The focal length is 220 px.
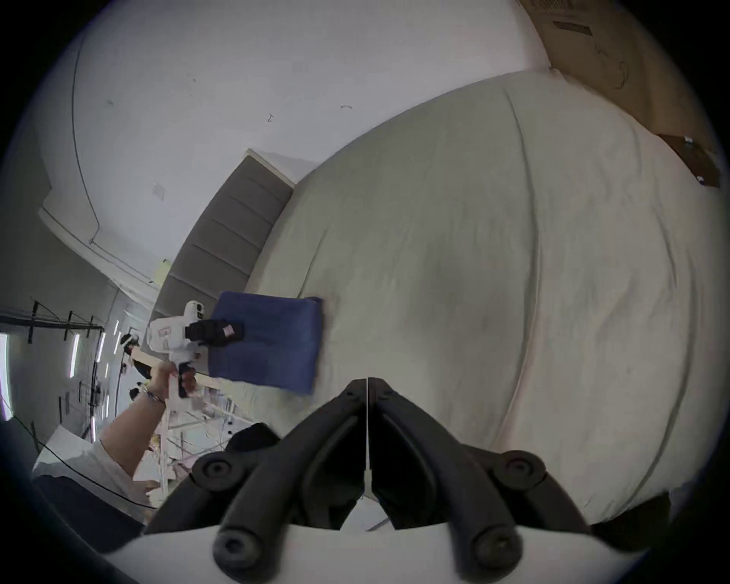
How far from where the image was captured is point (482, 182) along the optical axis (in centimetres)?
30.7

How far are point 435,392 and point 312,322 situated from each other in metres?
0.260

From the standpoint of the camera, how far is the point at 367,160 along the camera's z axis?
645mm

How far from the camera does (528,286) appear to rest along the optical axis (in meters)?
0.205

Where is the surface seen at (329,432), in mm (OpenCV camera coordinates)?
(-12, 46, 60)

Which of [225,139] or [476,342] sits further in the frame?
[225,139]

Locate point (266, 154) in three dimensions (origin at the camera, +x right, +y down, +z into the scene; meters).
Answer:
(-0.574, -0.801, 1.011)

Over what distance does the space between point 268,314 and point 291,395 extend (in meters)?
0.169

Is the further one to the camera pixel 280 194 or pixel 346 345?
pixel 280 194

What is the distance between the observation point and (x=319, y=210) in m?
0.682

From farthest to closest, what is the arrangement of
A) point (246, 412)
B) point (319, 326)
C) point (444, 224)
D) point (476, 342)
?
point (246, 412) → point (319, 326) → point (444, 224) → point (476, 342)

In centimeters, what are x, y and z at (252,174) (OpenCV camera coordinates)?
(-61.5, -64.2, 96.5)

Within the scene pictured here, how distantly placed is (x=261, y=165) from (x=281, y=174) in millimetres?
137

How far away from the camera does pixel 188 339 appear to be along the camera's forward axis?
12.87 inches

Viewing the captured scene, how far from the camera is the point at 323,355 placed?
1.223 ft

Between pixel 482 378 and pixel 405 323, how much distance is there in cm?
12.9

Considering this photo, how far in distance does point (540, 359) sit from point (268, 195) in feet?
4.168

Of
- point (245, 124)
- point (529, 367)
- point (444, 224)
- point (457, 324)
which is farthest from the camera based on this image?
point (245, 124)

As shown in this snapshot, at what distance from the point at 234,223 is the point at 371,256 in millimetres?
827

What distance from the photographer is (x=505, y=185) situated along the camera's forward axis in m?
0.274

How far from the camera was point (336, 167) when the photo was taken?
0.817m

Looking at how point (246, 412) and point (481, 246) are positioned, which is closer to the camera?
point (481, 246)

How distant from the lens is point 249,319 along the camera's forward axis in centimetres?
39.9
